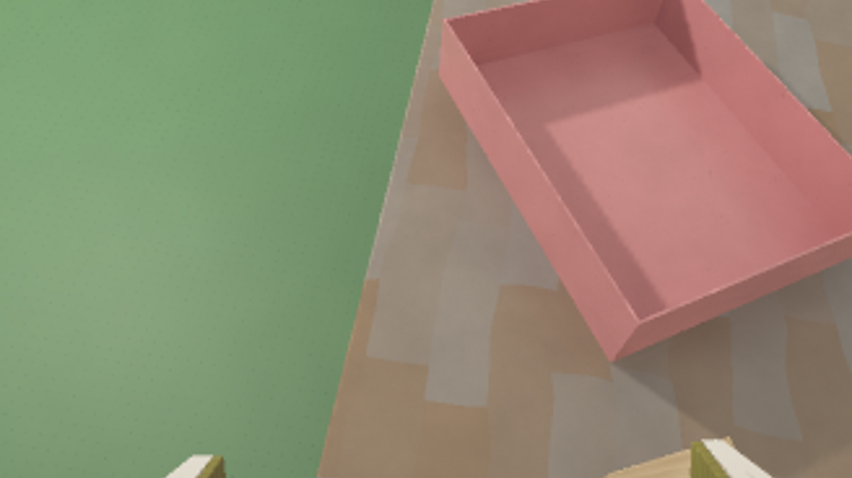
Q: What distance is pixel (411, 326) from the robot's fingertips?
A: 326 millimeters
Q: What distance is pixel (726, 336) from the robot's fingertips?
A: 392 millimeters
